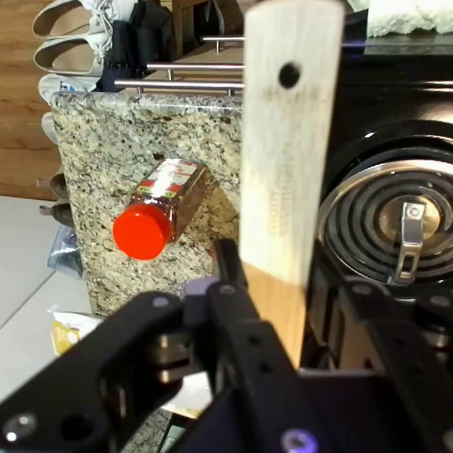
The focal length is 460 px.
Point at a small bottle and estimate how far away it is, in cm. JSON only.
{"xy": [167, 197], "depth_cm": 47.6}
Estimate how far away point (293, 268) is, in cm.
15.2
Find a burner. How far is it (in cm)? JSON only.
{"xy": [418, 227], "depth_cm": 42.0}
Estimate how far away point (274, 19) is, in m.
0.119
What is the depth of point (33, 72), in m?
1.520
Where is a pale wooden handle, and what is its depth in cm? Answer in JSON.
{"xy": [292, 44], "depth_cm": 12.1}
